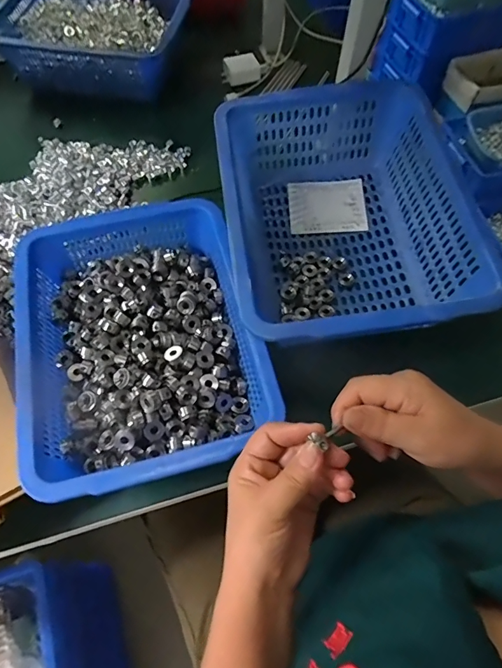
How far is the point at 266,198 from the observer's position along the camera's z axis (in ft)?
2.034

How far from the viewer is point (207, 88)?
0.825m

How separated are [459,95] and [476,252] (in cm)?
159.1

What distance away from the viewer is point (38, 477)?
0.331 metres

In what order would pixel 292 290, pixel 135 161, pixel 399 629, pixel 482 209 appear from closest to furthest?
pixel 399 629, pixel 292 290, pixel 135 161, pixel 482 209

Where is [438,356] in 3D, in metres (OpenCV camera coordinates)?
(0.230, 0.028, 0.498)

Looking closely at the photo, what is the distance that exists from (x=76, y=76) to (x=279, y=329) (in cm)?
63.3

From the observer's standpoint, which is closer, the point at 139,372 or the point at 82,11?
the point at 139,372

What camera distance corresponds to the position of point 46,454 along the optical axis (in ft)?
1.176

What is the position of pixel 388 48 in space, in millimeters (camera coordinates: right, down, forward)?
(594, -1229, 1826)

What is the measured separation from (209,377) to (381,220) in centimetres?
35.5

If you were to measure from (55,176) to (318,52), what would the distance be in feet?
2.059

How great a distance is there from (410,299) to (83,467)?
427 mm

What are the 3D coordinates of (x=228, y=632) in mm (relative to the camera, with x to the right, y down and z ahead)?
(-16, 204, 266)

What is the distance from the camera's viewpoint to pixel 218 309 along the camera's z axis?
47.1 centimetres

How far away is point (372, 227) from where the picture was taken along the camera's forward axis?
23.16 inches

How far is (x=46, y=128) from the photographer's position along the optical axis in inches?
28.26

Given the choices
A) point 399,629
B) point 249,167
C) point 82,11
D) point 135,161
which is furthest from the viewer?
point 82,11

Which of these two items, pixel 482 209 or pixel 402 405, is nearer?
pixel 402 405

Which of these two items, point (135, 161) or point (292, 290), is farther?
point (135, 161)

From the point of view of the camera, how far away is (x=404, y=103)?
21.69 inches

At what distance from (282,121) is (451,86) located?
1.506 metres

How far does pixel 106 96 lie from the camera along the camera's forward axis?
0.742 metres
